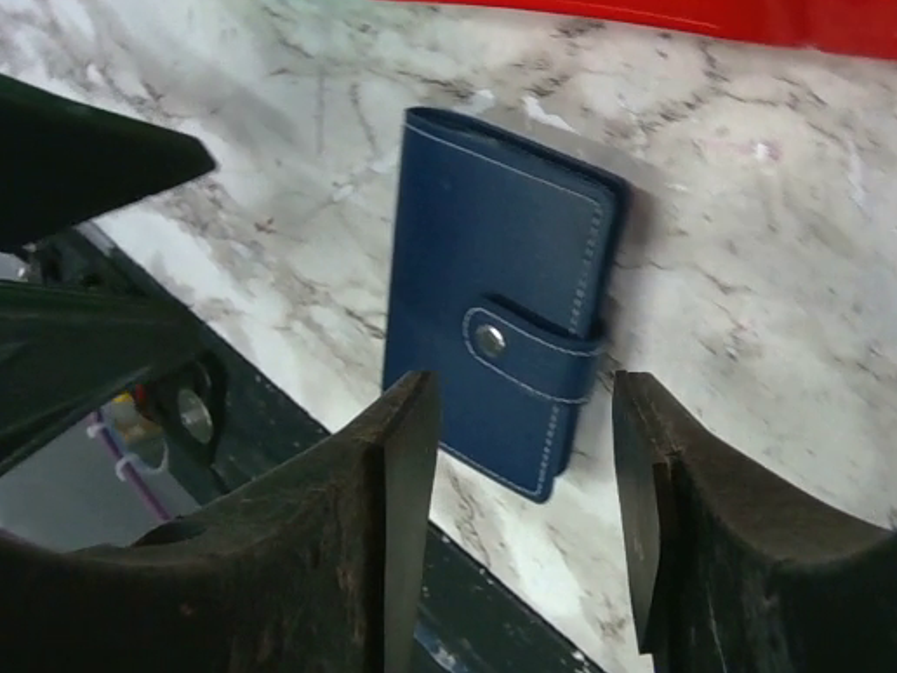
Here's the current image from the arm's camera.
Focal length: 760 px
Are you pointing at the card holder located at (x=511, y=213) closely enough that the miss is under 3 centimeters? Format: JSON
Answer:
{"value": true}
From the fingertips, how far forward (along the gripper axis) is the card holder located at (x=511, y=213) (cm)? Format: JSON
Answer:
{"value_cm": 6.6}
